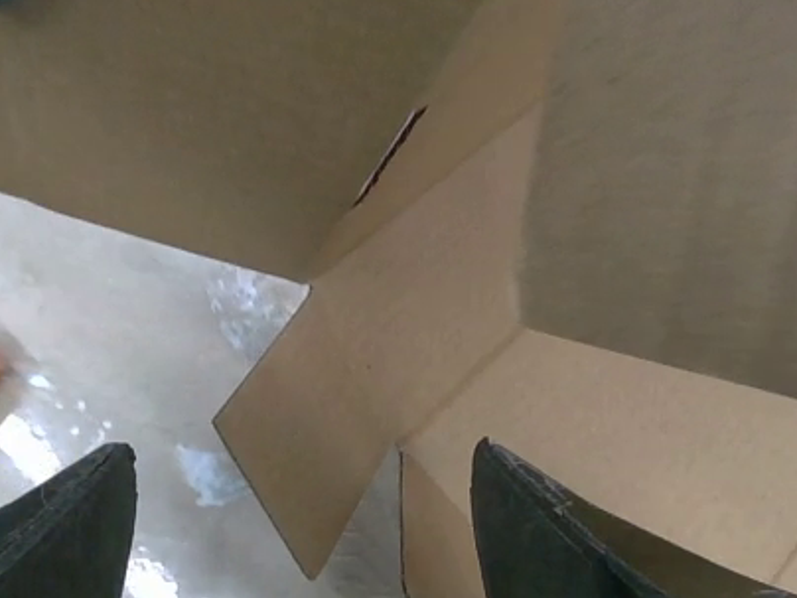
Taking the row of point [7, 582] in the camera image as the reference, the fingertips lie above it.
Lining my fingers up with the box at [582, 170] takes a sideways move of 2.6 centimeters to the right.
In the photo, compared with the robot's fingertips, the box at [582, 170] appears higher.
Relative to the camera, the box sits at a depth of 6.9 centimeters.
